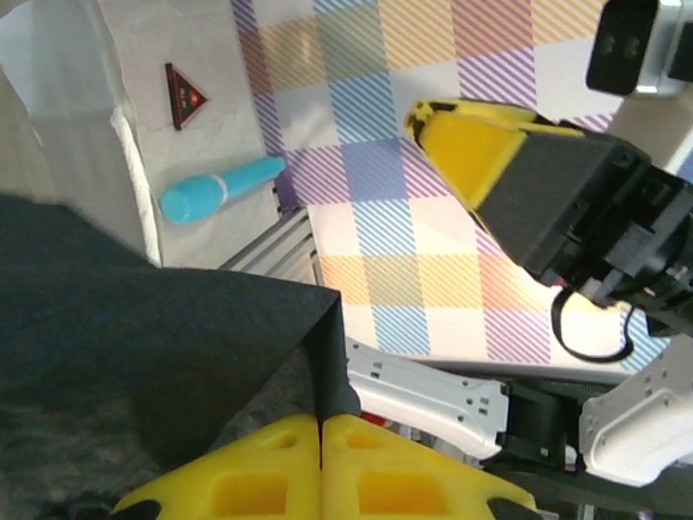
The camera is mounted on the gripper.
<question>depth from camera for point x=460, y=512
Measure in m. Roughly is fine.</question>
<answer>0.06 meters</answer>
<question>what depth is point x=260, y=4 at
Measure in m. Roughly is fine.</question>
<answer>0.69 meters</answer>
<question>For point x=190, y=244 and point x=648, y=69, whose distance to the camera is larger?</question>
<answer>point x=190, y=244</answer>
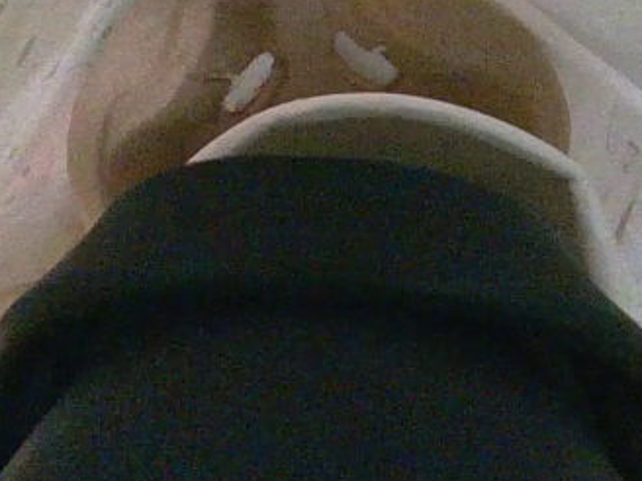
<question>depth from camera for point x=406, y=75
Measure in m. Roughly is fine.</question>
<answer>0.22 meters</answer>
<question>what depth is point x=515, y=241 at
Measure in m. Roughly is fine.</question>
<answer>0.08 meters</answer>
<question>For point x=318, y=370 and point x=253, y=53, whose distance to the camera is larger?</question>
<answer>point x=253, y=53</answer>
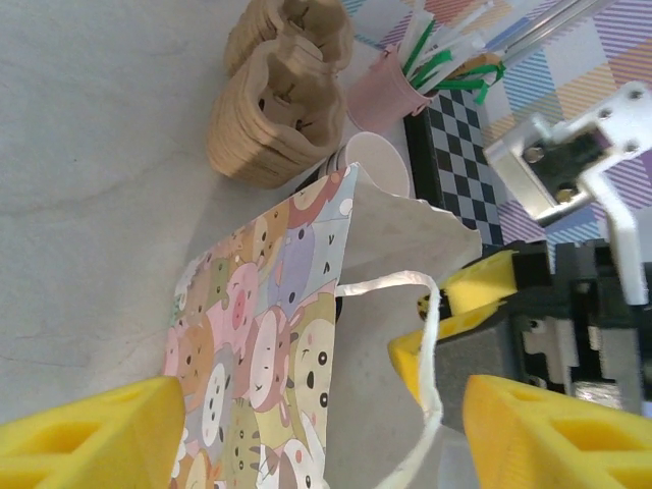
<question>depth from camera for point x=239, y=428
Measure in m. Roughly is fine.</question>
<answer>0.21 meters</answer>
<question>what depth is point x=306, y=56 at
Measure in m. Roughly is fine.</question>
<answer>0.39 meters</answer>
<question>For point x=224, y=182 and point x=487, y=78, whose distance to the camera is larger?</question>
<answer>point x=487, y=78</answer>
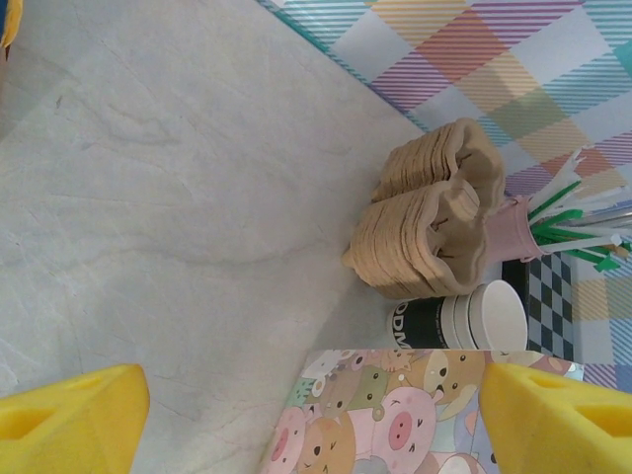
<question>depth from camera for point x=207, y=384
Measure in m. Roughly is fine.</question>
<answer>0.36 meters</answer>
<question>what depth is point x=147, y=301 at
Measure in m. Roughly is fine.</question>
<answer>0.34 meters</answer>
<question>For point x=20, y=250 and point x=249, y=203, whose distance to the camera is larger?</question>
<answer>point x=249, y=203</answer>
